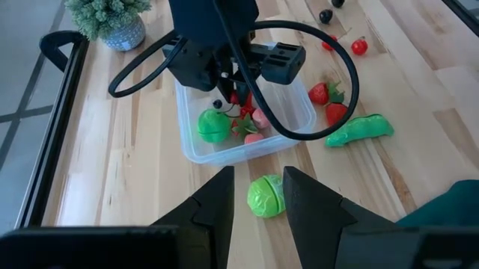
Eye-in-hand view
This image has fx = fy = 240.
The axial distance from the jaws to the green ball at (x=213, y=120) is 239 mm.
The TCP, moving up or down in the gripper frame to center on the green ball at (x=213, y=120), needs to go 42 mm down.
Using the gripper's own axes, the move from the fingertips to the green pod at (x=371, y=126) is 162 mm to the right, 41 mm down and 211 mm forward.
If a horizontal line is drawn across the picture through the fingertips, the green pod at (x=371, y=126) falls above it.
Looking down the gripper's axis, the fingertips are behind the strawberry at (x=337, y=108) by 240 mm.
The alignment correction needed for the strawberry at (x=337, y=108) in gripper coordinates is 125 mm to the right and 24 mm down.
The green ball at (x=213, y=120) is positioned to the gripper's left.
